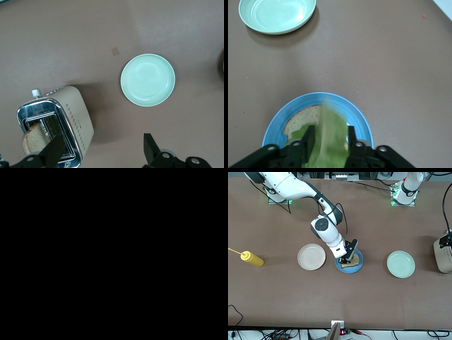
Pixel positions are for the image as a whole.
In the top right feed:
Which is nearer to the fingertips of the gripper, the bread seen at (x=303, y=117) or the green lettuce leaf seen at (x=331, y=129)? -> The green lettuce leaf
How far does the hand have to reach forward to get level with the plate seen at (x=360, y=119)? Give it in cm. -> About 9.5 centimeters
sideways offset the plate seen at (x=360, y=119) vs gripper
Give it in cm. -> Right: 5.0 centimeters
